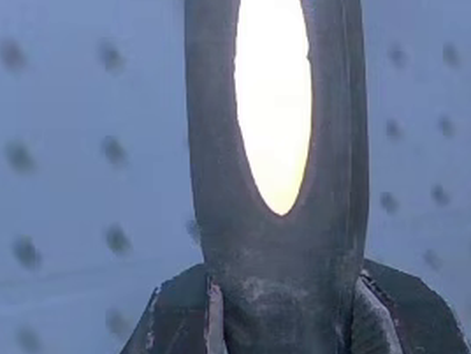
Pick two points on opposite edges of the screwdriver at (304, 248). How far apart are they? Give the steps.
Physical span ≈ 2.1 cm
Edges: (203, 252), (363, 246)
Apparent span = √((363 − 203)² + (252 − 246)²) = 160 px
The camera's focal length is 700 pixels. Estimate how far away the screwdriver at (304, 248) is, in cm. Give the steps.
Distance = focal length × physical span ÷ apparent span = 700 × 2.1 ÷ 160 = 9.2 cm
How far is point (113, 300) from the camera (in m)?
0.20
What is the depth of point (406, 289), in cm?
8.8
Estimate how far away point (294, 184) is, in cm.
8.6
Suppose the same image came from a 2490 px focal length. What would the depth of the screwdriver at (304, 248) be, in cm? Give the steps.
Distance = focal length × physical span ÷ apparent span = 2490 × 2.1 ÷ 160 = 32.7 cm
